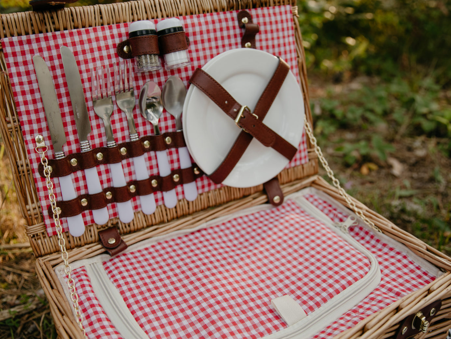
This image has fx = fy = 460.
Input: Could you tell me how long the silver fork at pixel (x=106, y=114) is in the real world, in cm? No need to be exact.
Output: approx. 18 cm
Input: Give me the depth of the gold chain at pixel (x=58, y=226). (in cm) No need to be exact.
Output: approx. 52 cm
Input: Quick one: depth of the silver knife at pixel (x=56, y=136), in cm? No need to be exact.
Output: approx. 52 cm
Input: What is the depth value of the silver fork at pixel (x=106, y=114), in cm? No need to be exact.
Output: approx. 54 cm
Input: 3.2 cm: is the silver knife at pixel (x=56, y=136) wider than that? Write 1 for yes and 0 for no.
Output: 0
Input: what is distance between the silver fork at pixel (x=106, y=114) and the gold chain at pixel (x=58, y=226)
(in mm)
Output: approx. 142 mm
